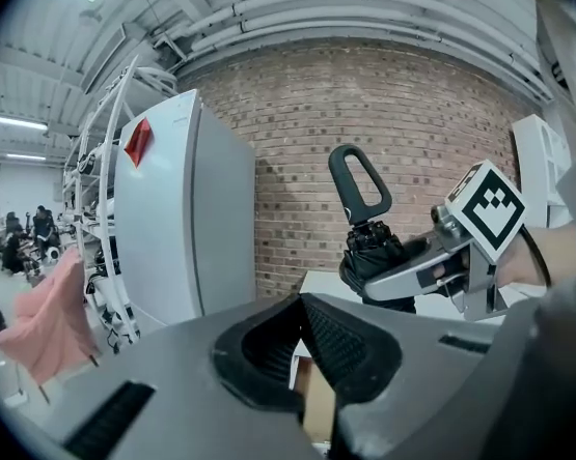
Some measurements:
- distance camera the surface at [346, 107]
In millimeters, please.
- It's roughly 782 millimeters from the lens.
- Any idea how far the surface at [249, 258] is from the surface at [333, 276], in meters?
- I get 0.513 meters.
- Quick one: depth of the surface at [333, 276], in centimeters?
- 91.2 centimeters, roughly.
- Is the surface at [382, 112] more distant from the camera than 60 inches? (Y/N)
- N
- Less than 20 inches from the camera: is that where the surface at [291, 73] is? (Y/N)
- N
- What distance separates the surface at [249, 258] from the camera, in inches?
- I'd say 36.2 inches.
